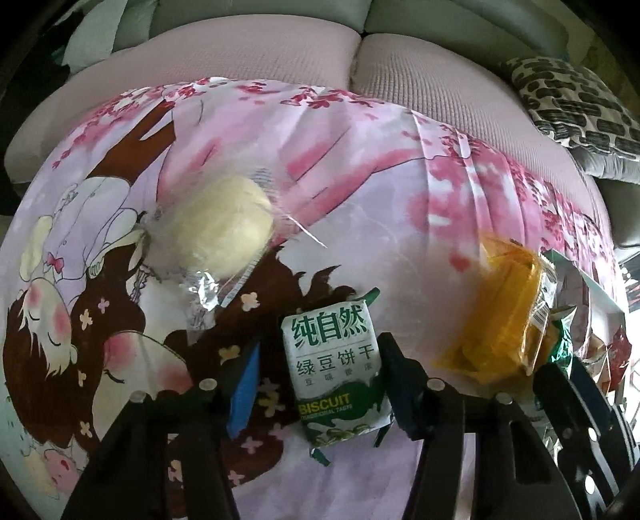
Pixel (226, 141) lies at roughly 15 cm from the camera.
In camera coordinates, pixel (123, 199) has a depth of 13 cm.
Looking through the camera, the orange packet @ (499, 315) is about 10 cm away.
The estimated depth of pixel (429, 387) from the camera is 7 cm.
